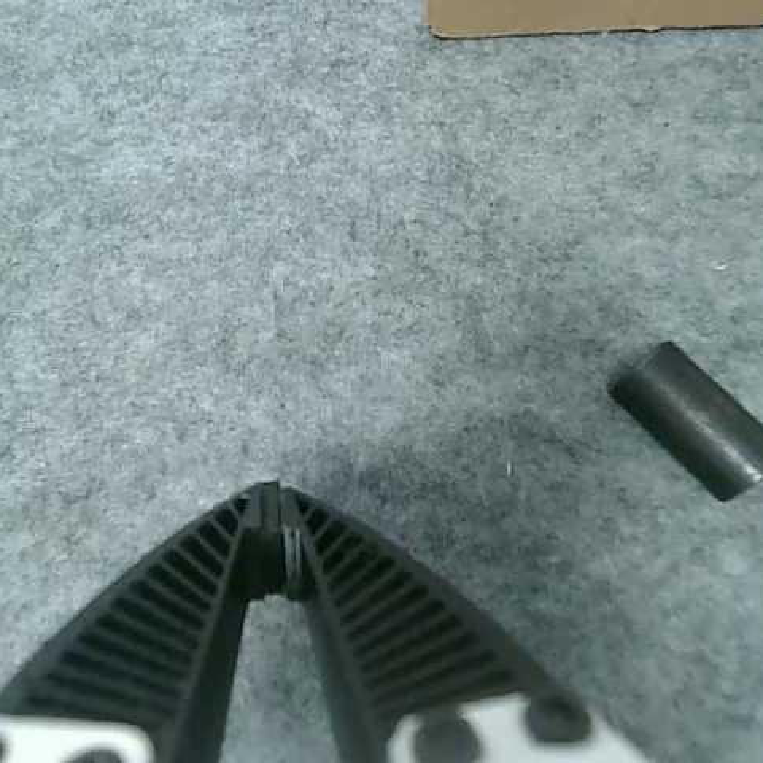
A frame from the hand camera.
I need the width of the loose sleeve located at (697, 420).
=> approximately 18 millimetres
In this picture, how far from the camera is the loose sleeve located at (697, 420)?
=> approximately 157 millimetres
